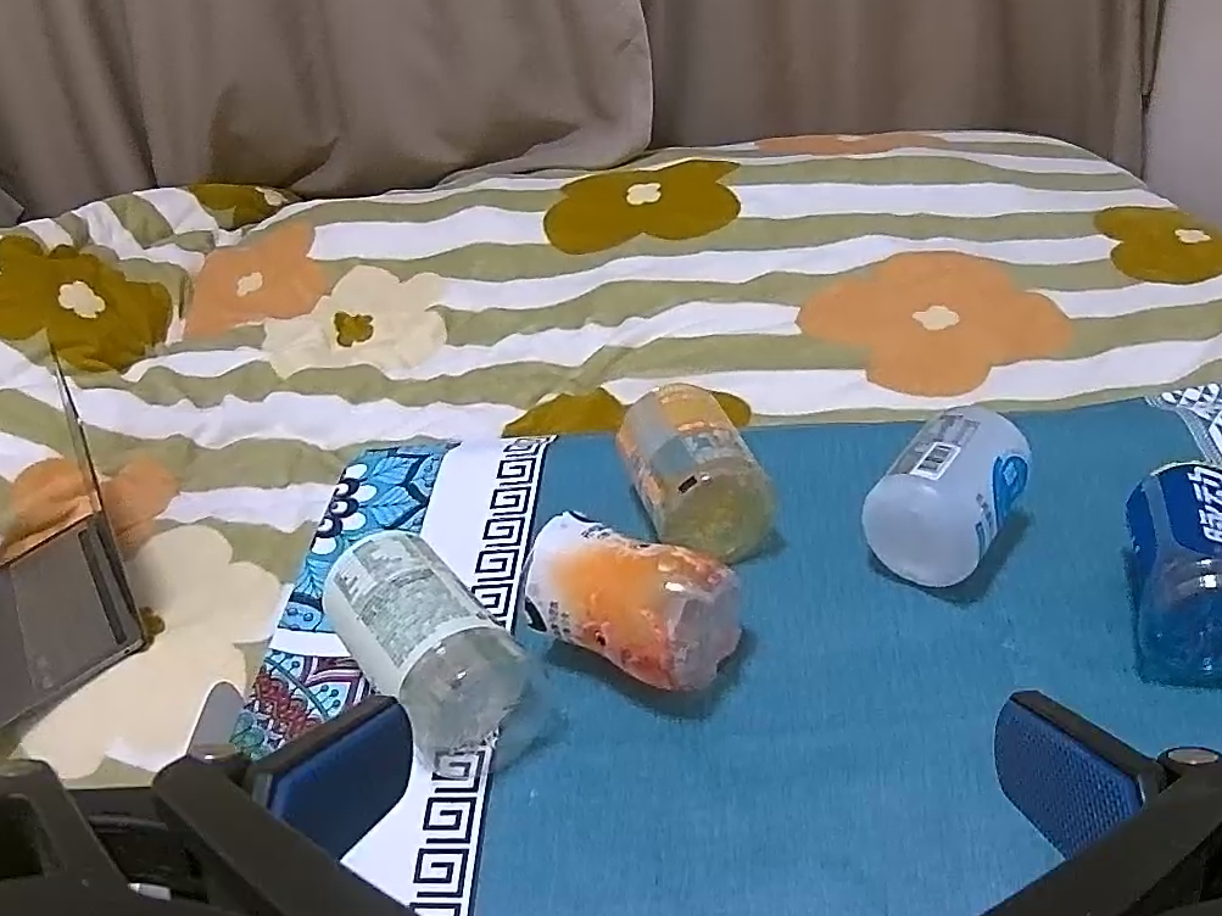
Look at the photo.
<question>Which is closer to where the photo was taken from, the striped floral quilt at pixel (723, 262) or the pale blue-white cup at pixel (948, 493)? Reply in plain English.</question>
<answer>Looking at the striped floral quilt at pixel (723, 262) and the pale blue-white cup at pixel (948, 493), the camera sits closer to the pale blue-white cup.</answer>
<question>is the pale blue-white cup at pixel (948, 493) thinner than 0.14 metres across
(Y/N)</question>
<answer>Y</answer>
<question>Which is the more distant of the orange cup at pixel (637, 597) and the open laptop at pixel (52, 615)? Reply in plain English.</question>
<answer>Of the pair the orange cup at pixel (637, 597) and the open laptop at pixel (52, 615), the one farther out is the open laptop.</answer>
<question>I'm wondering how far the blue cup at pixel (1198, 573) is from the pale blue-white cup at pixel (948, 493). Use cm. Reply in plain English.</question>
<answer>A straight line from the pale blue-white cup at pixel (948, 493) to the blue cup at pixel (1198, 573) would be 11.7 centimetres long.</answer>
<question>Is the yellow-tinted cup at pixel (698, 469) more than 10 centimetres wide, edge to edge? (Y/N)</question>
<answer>N</answer>
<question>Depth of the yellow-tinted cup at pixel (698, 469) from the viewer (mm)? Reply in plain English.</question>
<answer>From where the picture was taken, the yellow-tinted cup at pixel (698, 469) is about 421 millimetres away.</answer>
